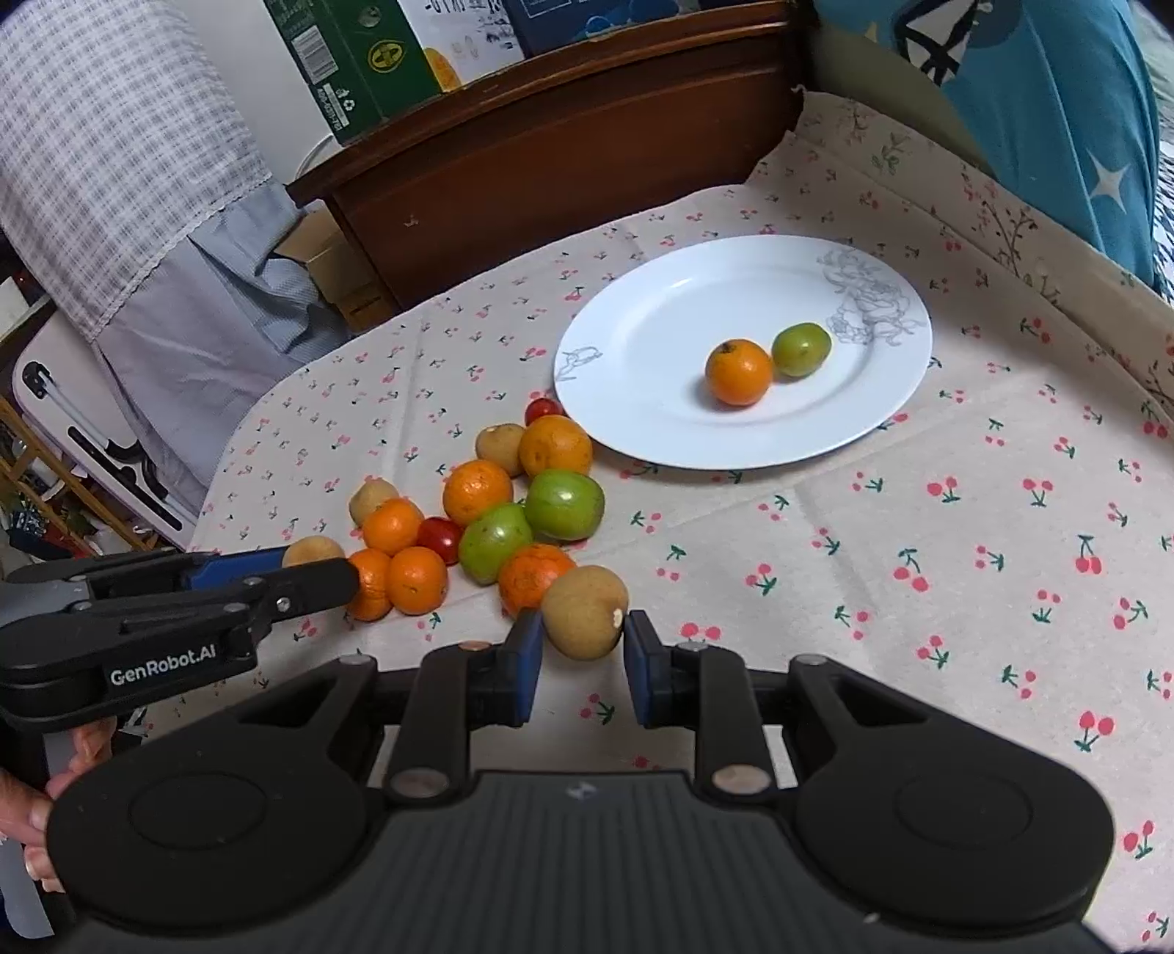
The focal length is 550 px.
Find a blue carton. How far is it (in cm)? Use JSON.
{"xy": [544, 24], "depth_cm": 49.0}
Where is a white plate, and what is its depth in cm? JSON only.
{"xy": [629, 362], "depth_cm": 29.3}
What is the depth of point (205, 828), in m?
0.040
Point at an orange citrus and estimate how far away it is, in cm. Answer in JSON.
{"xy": [739, 372], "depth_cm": 22.9}
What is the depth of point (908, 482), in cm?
19.0
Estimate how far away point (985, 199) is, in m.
0.189
